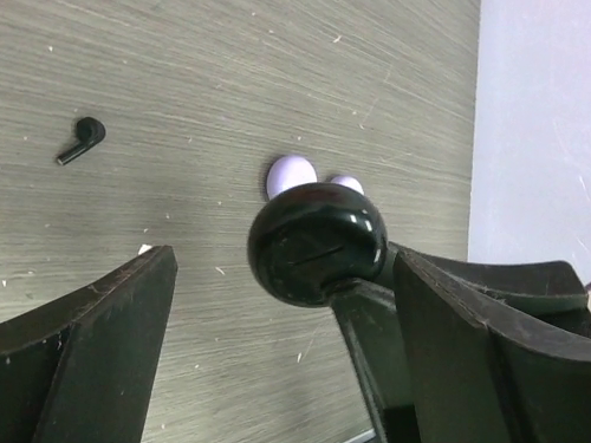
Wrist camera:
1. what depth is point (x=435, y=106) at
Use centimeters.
58.6 cm.
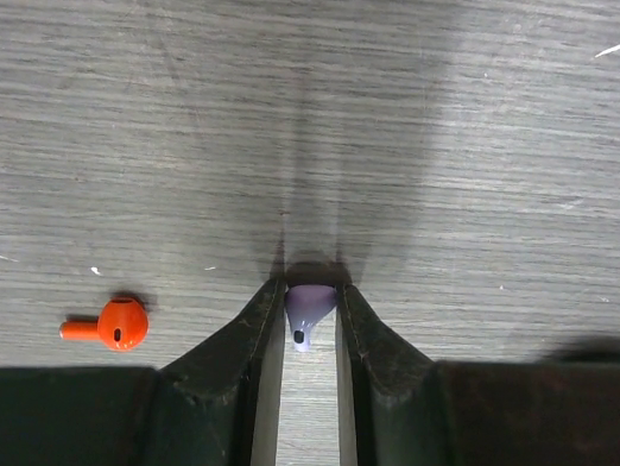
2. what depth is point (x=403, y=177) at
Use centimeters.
12.3 cm.
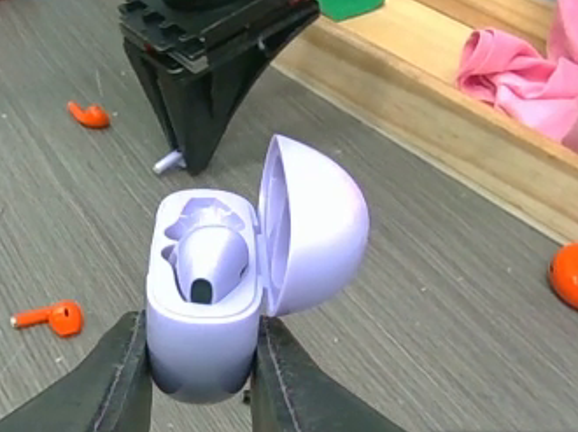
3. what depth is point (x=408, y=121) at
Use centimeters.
49.1 cm.
